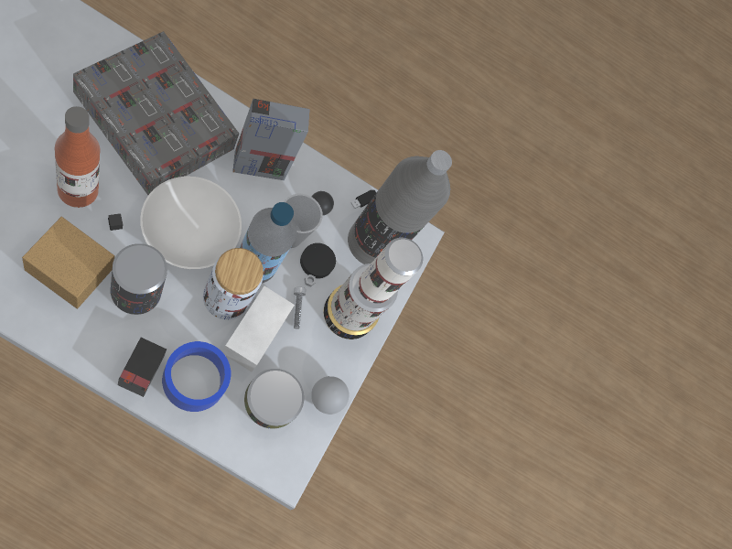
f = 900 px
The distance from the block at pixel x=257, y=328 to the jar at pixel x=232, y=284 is 0.1 meters.
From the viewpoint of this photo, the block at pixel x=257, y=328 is 1.3 meters away.
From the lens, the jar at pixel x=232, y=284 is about 1.2 meters away.
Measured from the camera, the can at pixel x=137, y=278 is 1.2 meters away.
